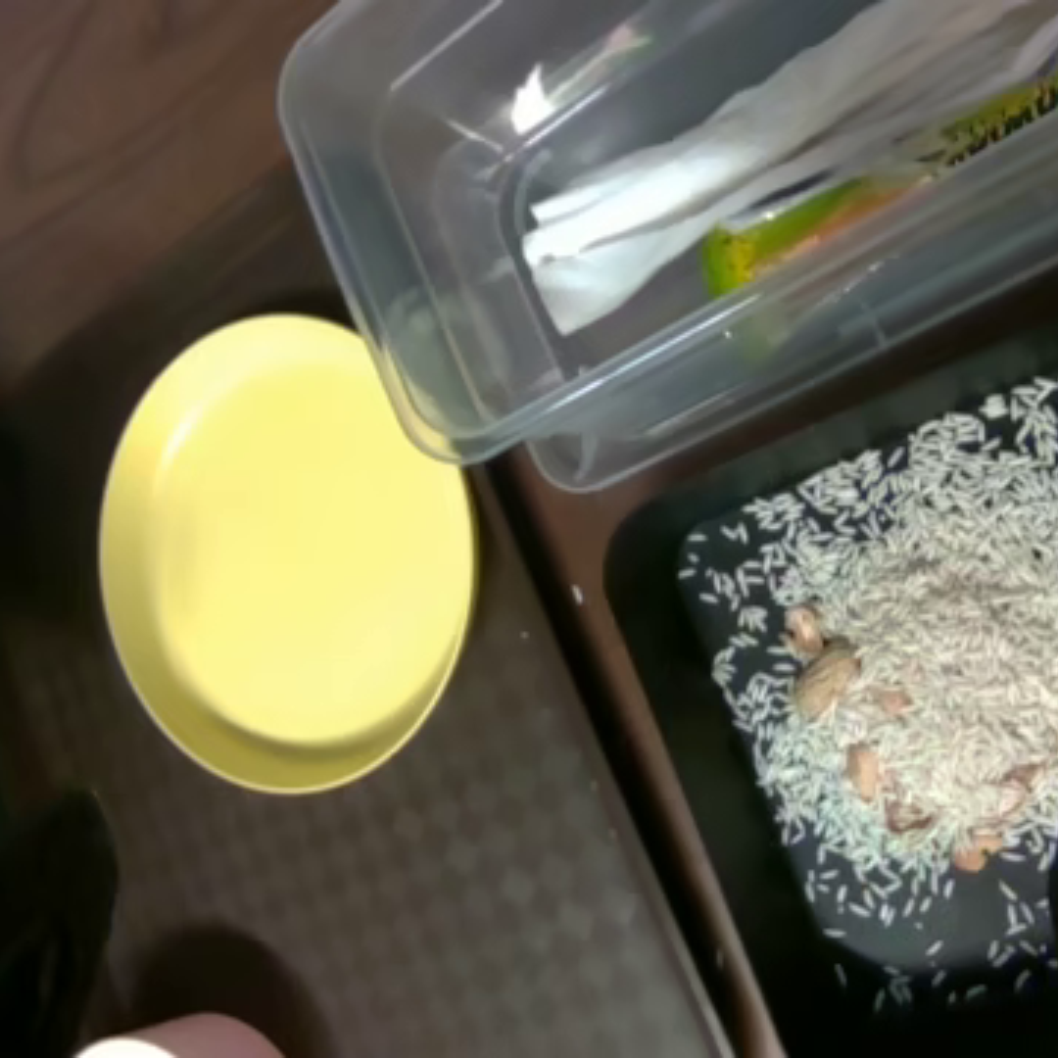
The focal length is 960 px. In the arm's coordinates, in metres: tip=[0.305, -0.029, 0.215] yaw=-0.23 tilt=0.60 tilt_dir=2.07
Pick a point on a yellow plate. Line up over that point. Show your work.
Yellow plate: at (289, 527)
Where the gripper would land: (866, 644)
Offset right in the image ~ -0.225 m
Offset up in the image ~ 0.035 m
Image right, in the arm's axes = (cos(yaw), sin(yaw)) = (cos(-0.23), sin(-0.23)) = (0.974, -0.228)
Image up, in the arm's axes = (-sin(yaw), cos(yaw)) = (0.228, 0.974)
Move = offset right * image right + offset up * image up = -0.225 * (0.974, -0.228) + 0.035 * (0.228, 0.974) = (-0.211, 0.085) m
Target = tip + move = (0.305, -0.029) + (-0.211, 0.085) = (0.094, 0.056) m
Length of the move = sqrt((-0.211)**2 + 0.085**2) = 0.227 m
Lined up before moving (within 0.02 m)? 0.227 >= 0.02, so no
